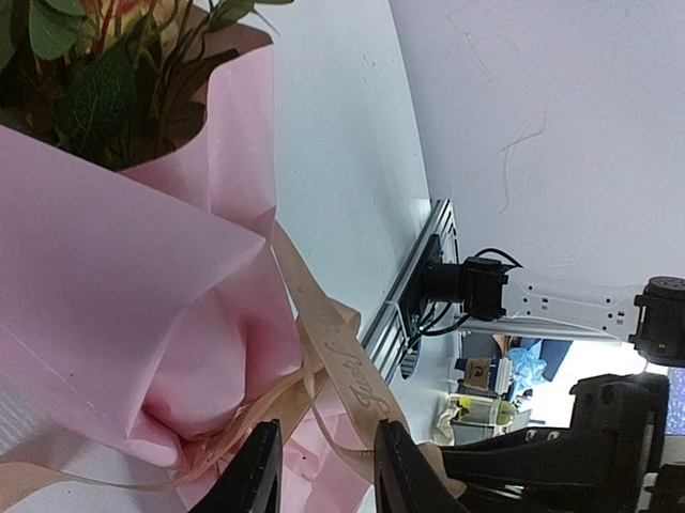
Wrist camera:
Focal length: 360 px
Compute the norm of the vector from the surface at (138, 326) to the flowers at (96, 64). In cm, please. A rough figure will do. Leave out the unit.
9
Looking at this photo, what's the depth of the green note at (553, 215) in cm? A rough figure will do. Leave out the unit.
not in the image
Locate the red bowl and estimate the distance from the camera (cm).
no red bowl in this image
